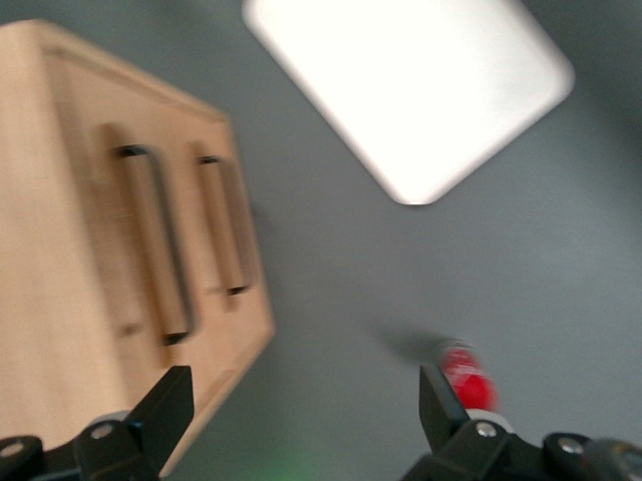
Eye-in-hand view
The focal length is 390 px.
Q: How much is the distance from pixel [144, 179] to the cabinet at [90, 230]?
A: Approx. 0.069 m
Q: Give me the range from the camera to the cabinet at [90, 230].
A: Approx. 0.270 m
Q: Estimate how far from the lens pixel [371, 264] is.
A: Approx. 0.579 m
Q: distance from camera to pixel [515, 59]?
A: Approx. 0.507 m
